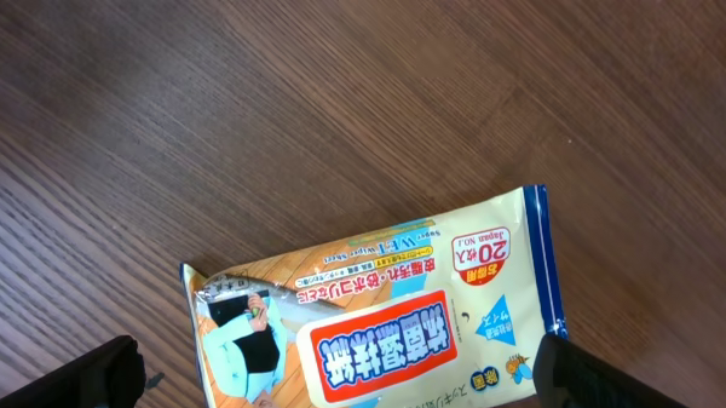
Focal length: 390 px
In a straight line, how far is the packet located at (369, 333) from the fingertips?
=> 12.4 centimeters
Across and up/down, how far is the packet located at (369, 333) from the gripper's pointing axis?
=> right by 1.7 centimeters and down by 7.8 centimeters
